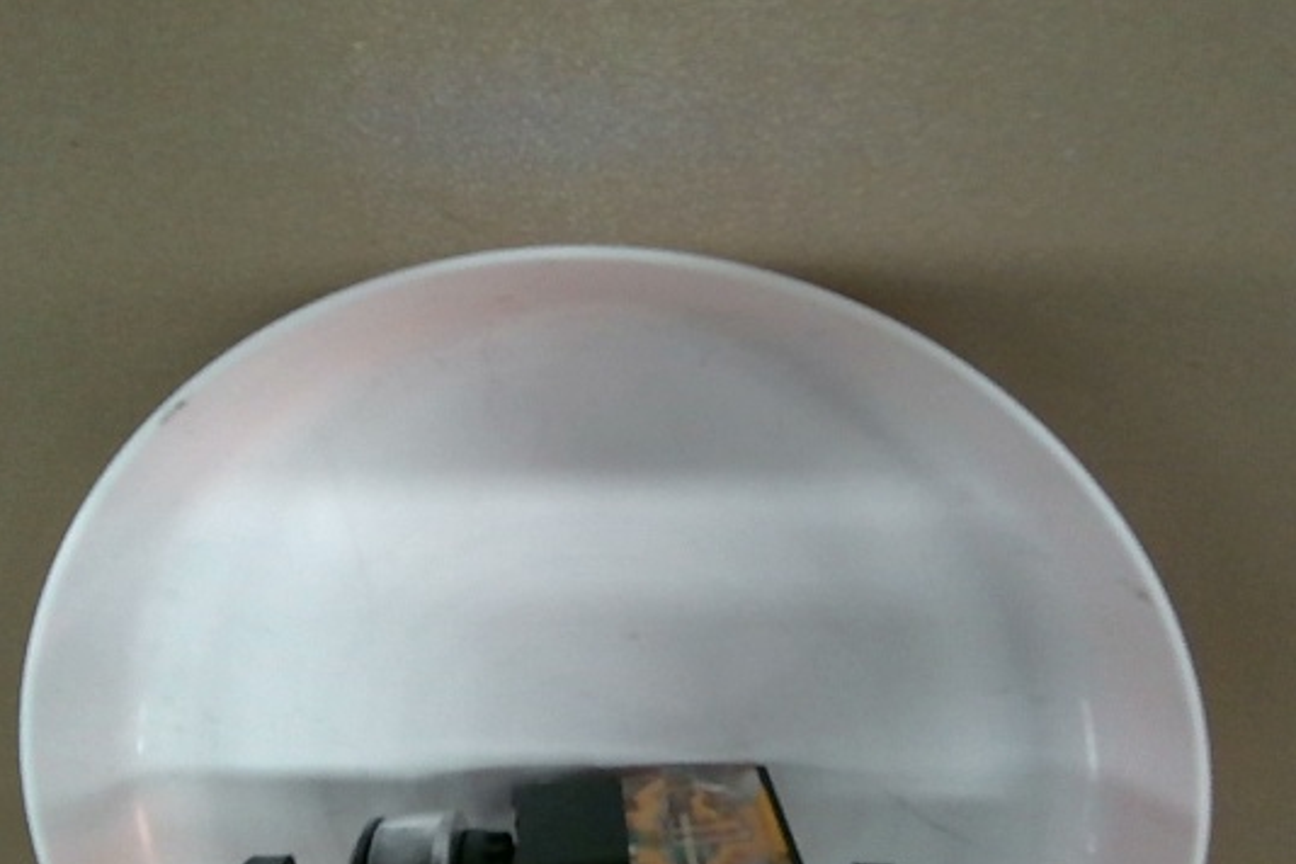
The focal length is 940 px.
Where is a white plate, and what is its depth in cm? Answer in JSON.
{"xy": [518, 510], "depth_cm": 15.0}
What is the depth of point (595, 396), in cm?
14.1
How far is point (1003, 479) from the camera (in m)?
0.13
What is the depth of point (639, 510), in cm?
14.8
